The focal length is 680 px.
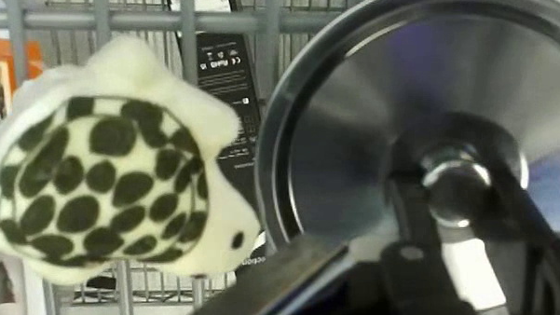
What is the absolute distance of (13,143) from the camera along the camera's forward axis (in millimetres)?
145

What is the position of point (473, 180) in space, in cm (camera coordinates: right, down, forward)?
(5.0, 0.6, 17.4)

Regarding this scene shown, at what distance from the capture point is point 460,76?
18.1 cm

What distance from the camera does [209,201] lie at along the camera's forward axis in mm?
160

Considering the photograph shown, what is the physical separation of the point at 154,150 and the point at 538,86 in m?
0.103

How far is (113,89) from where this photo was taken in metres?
0.144

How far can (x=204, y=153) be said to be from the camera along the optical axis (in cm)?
15.6

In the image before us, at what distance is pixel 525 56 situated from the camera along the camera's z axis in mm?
178

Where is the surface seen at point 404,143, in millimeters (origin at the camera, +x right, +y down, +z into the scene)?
(35, -4, 187)

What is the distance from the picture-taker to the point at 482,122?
18.4 centimetres

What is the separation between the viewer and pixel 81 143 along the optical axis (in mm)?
145

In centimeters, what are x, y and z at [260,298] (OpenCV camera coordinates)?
(-0.3, 2.4, 11.8)

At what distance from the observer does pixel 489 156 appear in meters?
0.180

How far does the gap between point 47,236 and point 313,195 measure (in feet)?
0.244

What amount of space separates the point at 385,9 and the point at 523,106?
4.7 centimetres

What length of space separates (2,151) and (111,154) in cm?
2.2
